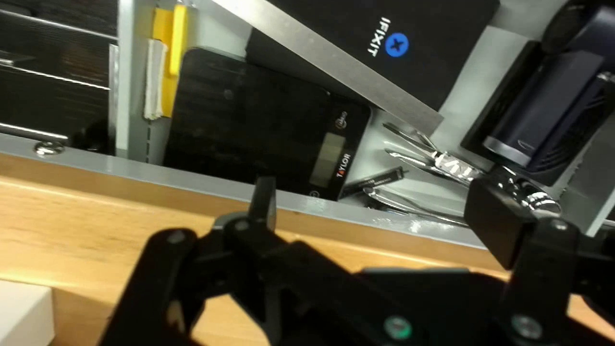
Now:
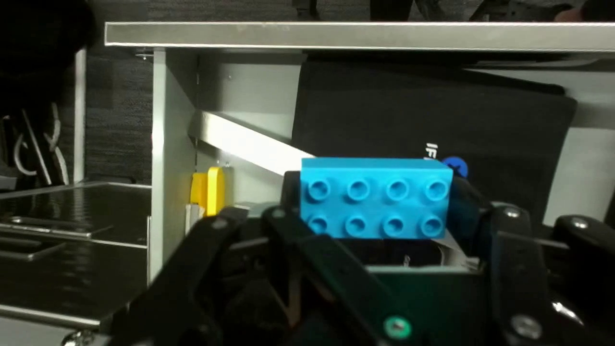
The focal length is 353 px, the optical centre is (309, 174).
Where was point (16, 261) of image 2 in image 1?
out of view
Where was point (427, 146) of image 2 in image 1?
[382, 20]
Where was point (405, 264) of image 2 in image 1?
[343, 119]
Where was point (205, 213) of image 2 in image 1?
[169, 52]
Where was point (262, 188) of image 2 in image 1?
[227, 35]
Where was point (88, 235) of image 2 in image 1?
[10, 62]
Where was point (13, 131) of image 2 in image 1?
out of view
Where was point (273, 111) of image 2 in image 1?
out of view
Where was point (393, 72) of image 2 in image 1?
out of view
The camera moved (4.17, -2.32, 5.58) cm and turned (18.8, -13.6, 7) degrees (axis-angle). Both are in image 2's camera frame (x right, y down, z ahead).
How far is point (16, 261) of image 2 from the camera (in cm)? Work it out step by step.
Same point in image 1: out of view, so can't triangulate
Estimated depth ≈ 41.5 cm
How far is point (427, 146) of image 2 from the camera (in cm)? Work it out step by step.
Same point in image 1: (382, 20)
Lens distortion: small
Corrected for the turn = (382, 20) rotated by (-18.8, 13.6, -7) degrees = (452, 126)
Shift in x = 452 − 427 = 25 px
Pixels from centre = 452 − 309 = 143 px
Depth = (focal length × move right − pixels from centre × move ahead) / shift = (353 × 4.17 − 143 × 5.58) / 25 = (1472.01 − 797.94) / 25 = 674.07 / 25 = 27.0 cm
